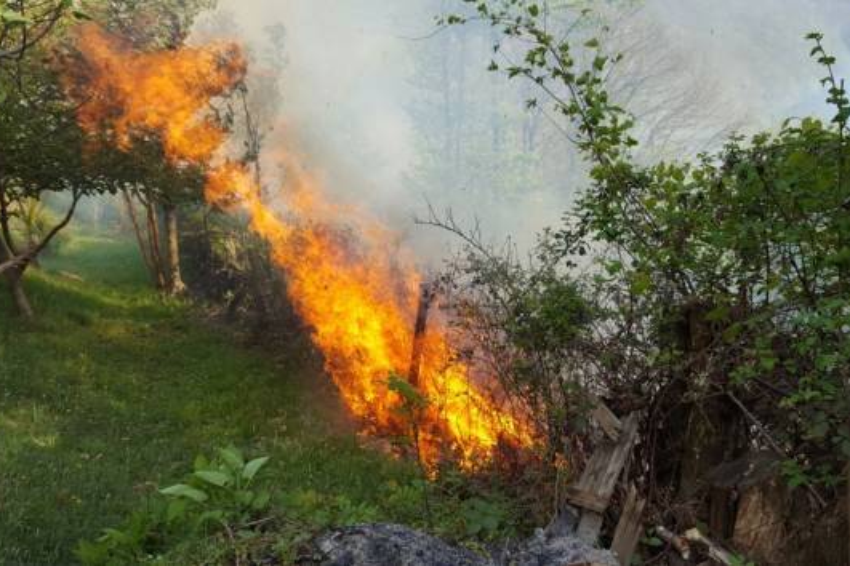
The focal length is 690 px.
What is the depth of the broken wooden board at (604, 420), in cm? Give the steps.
Edge pixels: (592, 409), (618, 437)
Physical size ~ 30.4 cm
Apparent size = sqrt((618 - 592)**2 + (437 - 409)**2) = 38 px
Distance = focal length * physical size / apparent size = 690 * 30.4 / 38 = 552.0 cm
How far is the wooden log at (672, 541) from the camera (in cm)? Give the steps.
Edge pixels: (656, 525), (690, 556)
Physical size ~ 32.9 cm
Apparent size = sqrt((690 - 656)**2 + (556 - 525)**2) = 46 px
Distance = focal length * physical size / apparent size = 690 * 32.9 / 46 = 493.5 cm
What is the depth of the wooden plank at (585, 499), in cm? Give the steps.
Edge pixels: (568, 493), (607, 507)
Physical size ~ 30.9 cm
Apparent size = sqrt((607 - 568)**2 + (507 - 493)**2) = 41 px
Distance = focal length * physical size / apparent size = 690 * 30.9 / 41 = 520.0 cm
